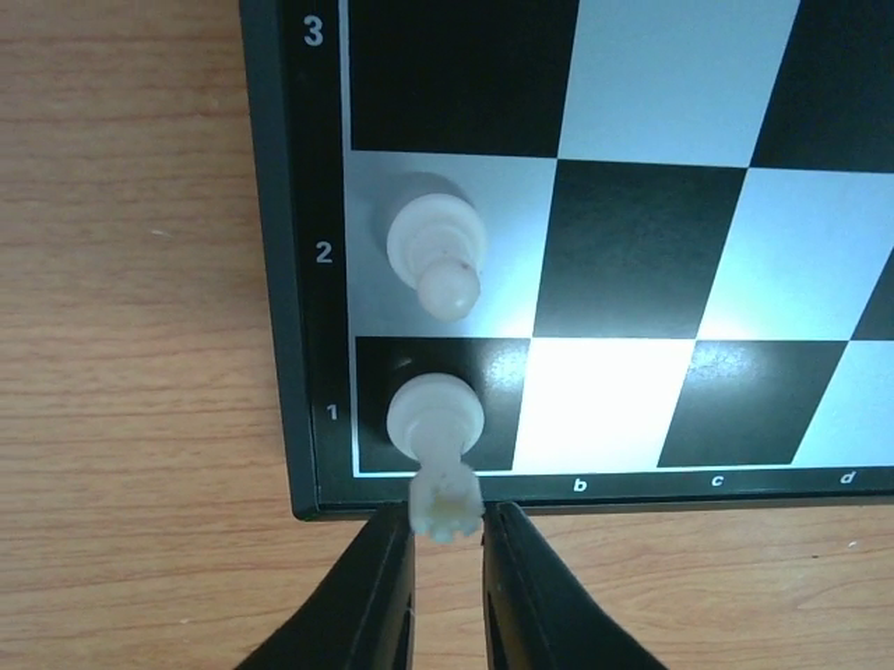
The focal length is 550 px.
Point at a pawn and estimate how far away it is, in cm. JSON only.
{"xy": [437, 251], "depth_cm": 7.5}
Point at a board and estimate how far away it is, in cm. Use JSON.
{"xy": [657, 140], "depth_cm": 8.4}
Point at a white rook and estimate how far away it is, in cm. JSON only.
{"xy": [436, 413], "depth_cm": 9.5}
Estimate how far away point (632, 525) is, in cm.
15.1
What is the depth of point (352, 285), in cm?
9.1
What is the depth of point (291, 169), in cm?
8.2
